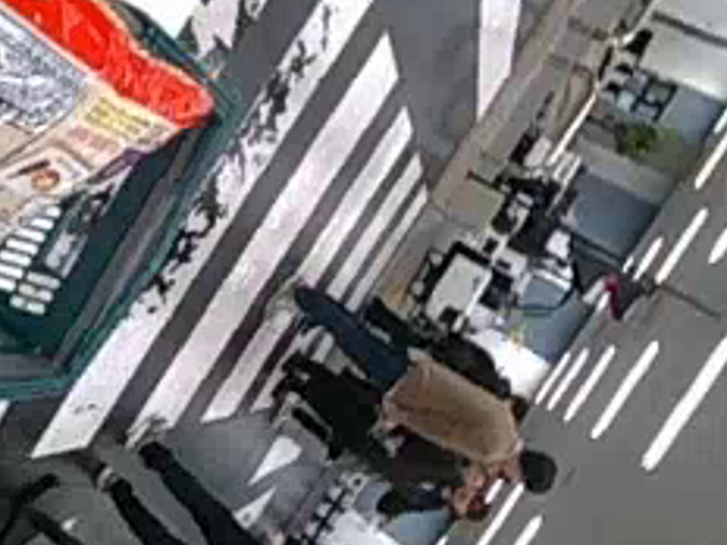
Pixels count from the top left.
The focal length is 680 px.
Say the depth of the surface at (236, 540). about 2.995 m
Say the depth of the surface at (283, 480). about 8.642 m
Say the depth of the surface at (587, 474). about 7.540 m
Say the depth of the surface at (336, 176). about 3.696 m
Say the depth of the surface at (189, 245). about 2.557 m
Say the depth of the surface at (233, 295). about 3.317 m
